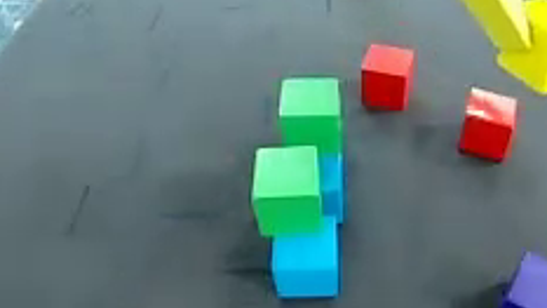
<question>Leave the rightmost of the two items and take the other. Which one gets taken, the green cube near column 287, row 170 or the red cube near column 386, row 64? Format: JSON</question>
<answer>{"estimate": "the green cube"}</answer>
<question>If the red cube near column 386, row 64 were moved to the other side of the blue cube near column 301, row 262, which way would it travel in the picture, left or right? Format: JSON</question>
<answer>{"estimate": "left"}</answer>
